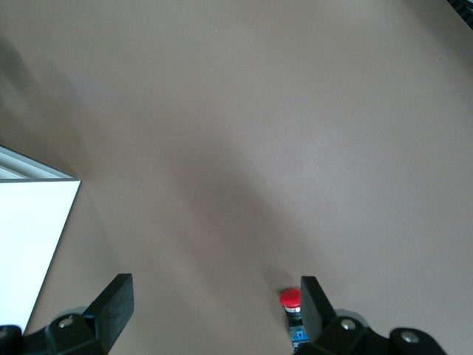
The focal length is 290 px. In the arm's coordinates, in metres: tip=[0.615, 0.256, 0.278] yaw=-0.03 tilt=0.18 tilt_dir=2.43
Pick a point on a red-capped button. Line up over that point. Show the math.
Red-capped button: at (290, 299)
Spot straight below the gripper: (256, 217)
Gap right in the image ≈ 0.049 m
Gap up in the image ≈ -0.113 m
Image right, in the arm's axes = (cos(yaw), sin(yaw)) = (cos(-0.03), sin(-0.03)) = (1.000, -0.030)
Image up, in the arm's axes = (-sin(yaw), cos(yaw)) = (0.030, 1.000)
Move = gap right × image right + gap up × image up = 0.049 × (1.000, -0.030) + (-0.113) × (0.030, 1.000) = (0.046, -0.114) m
New position = tip + move = (0.615, 0.256) + (0.046, -0.114) = (0.661, 0.142) m
Distance to move = √(0.046² + (-0.114)²) = 0.123 m
Lined up to begin with (within 0.02 m)? 0.123 ≥ 0.02, so no
